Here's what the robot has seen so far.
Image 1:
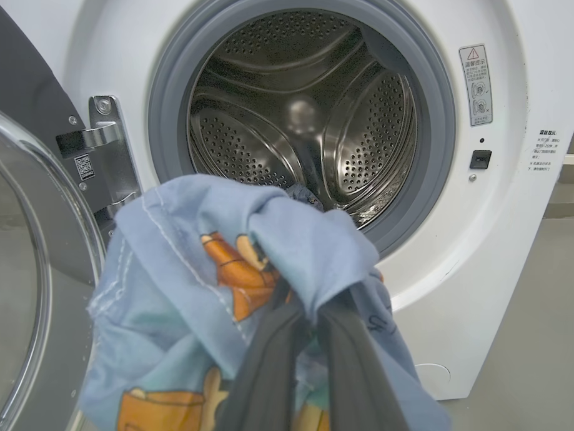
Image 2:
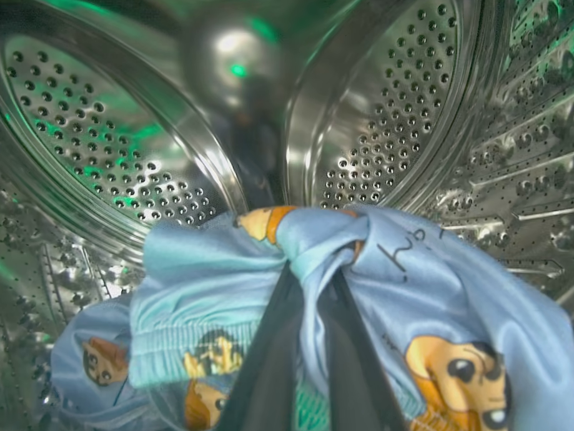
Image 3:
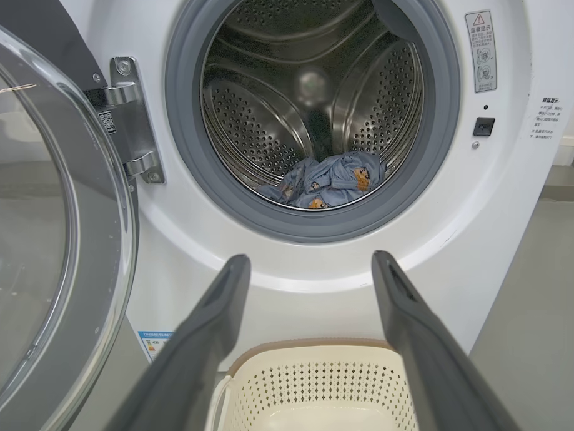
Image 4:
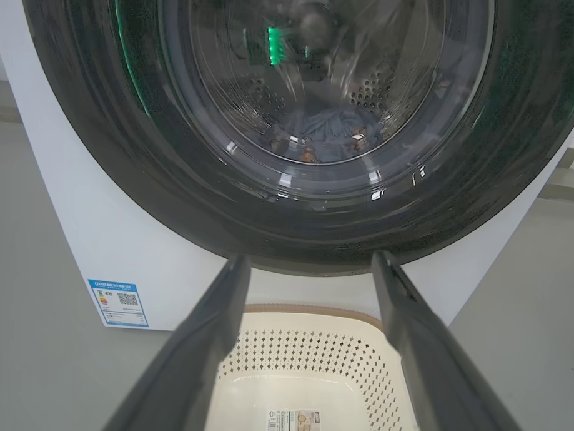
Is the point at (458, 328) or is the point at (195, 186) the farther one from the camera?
The point at (458, 328).
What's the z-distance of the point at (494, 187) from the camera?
0.293 m.
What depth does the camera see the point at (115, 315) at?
0.489 m.
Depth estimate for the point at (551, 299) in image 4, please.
0.666 m.
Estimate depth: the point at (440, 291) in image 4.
0.450 m.
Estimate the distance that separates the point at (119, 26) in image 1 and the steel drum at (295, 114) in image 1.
0.397 m.
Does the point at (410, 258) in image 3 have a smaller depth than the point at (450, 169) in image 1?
No.
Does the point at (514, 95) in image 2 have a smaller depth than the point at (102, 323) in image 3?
No.
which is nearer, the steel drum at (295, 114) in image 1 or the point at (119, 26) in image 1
The point at (119, 26) in image 1.
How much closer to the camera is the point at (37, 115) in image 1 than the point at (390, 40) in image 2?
0.076 m.
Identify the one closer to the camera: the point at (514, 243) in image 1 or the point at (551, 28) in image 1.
The point at (551, 28) in image 1.
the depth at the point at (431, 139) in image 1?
0.312 m.
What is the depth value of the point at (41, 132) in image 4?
0.314 m.
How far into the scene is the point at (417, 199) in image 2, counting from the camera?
0.379 m.
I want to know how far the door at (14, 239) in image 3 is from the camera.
0.230 m.
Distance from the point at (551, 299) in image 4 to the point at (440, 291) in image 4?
0.465 m.
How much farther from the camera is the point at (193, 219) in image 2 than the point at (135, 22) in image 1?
0.141 m.
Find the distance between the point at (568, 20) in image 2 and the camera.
0.208 m.
